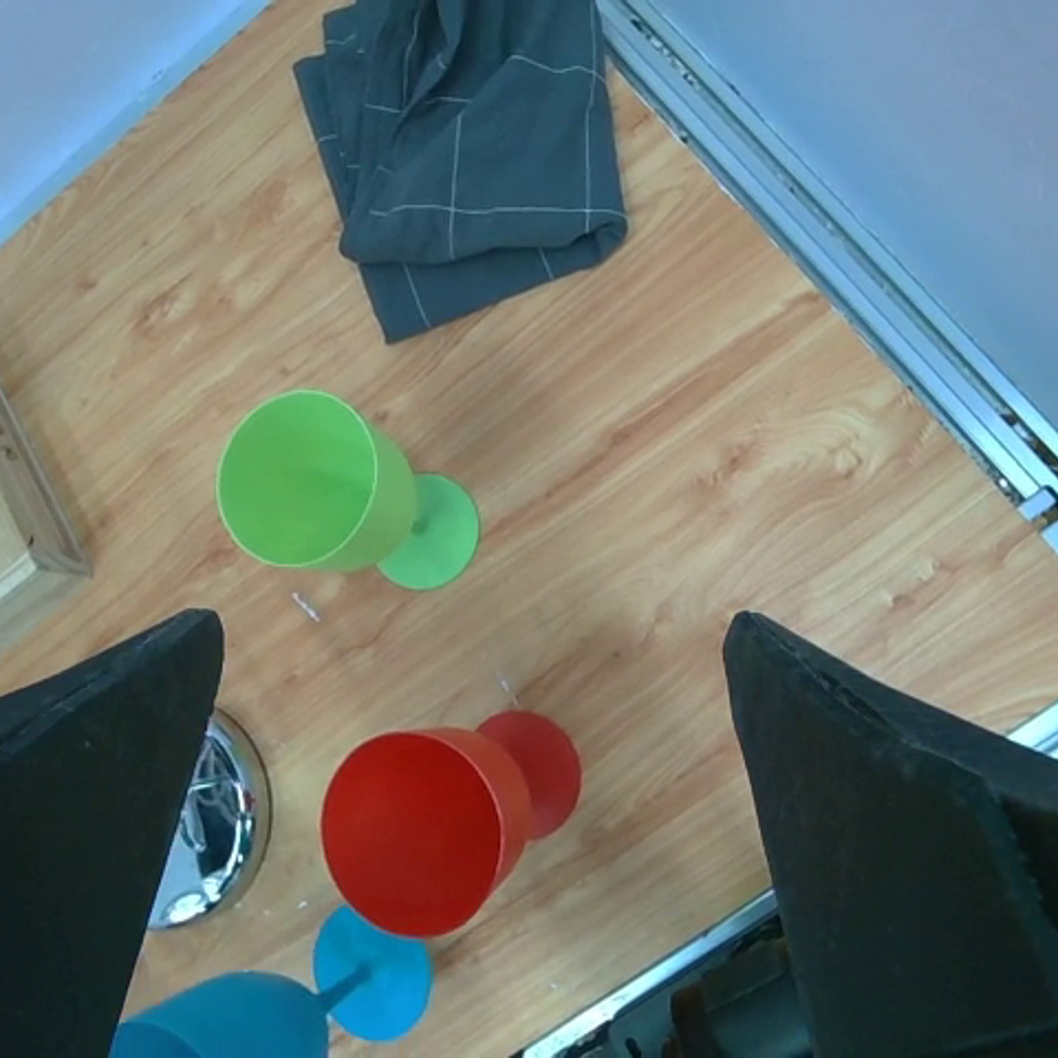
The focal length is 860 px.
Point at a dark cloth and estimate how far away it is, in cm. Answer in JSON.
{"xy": [457, 111], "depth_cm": 54.1}
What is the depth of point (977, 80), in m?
0.361
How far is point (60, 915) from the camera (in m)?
0.097
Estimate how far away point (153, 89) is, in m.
0.678
